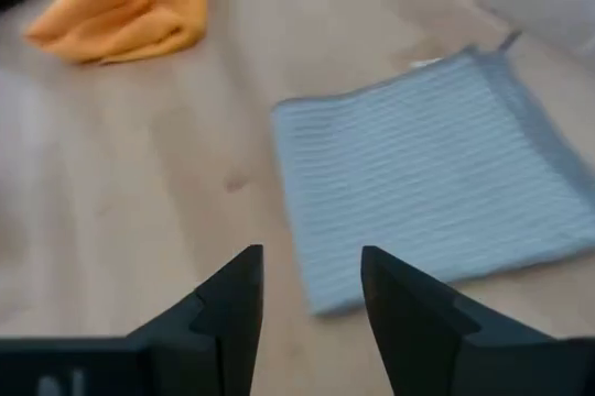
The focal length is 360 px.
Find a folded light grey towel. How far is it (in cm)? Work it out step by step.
Location: (451, 171)
Endpoints: (286, 207), (566, 141)
Span in pixels = √((566 - 286)² + (207 - 141)²) = 288 px
Physical span ≈ 20.9 cm
Depth = focal length · physical span / span in pixels = 360 · 20.9 / 288 = 26.1 cm
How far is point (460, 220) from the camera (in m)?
0.245
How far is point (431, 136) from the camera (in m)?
0.284
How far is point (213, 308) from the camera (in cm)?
6.5
